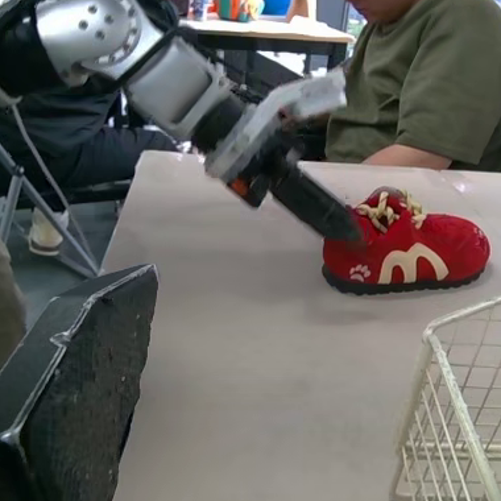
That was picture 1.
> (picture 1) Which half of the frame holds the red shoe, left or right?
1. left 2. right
2. right
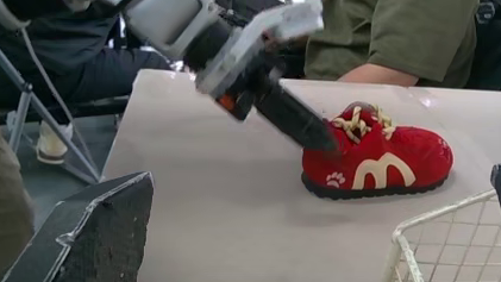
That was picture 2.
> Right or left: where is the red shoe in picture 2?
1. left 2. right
2. right
